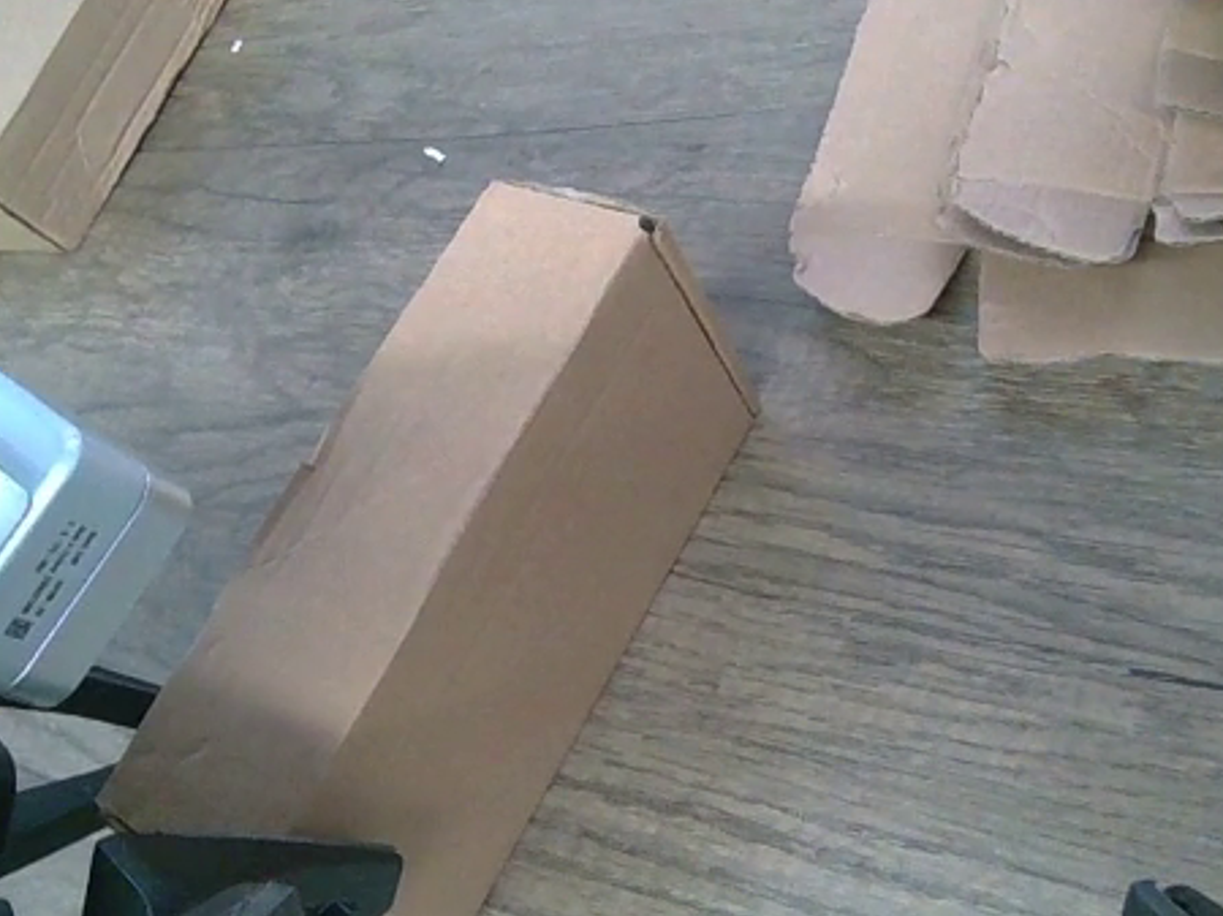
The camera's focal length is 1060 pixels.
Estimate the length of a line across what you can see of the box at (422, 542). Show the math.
Actual size ≈ 10.2 cm
Edge pixels: (302, 474), (621, 654)
Apparent size = √((621 − 302)² + (654 − 474)²) = 366 px
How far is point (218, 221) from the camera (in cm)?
47.8
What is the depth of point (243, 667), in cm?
23.7
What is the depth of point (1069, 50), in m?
0.323
